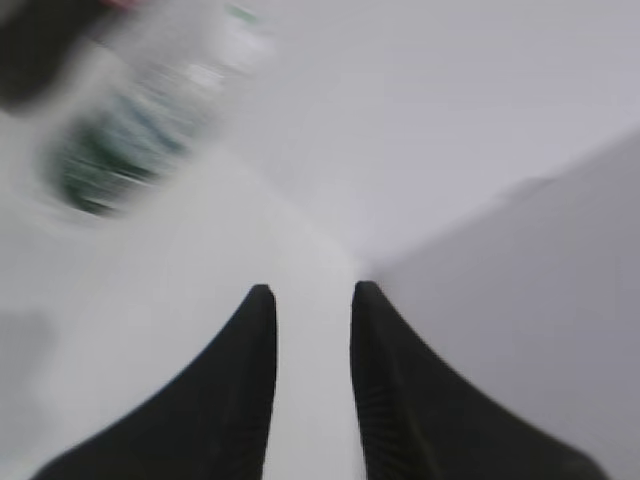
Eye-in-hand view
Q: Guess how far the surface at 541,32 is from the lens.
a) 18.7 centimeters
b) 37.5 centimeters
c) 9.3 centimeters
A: b
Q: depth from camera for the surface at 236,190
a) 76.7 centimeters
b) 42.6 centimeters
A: b
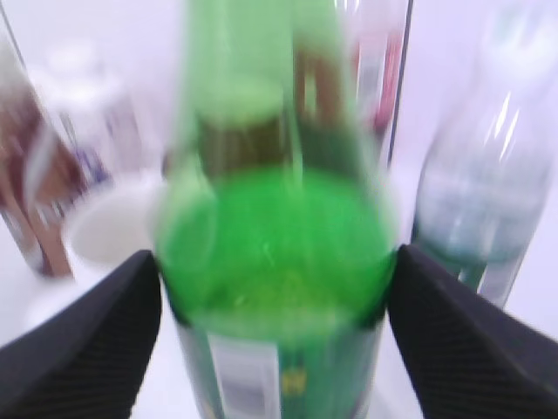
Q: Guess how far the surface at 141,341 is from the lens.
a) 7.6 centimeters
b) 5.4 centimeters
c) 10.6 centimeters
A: c
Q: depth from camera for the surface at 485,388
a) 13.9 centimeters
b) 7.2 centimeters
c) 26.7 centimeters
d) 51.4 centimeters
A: b
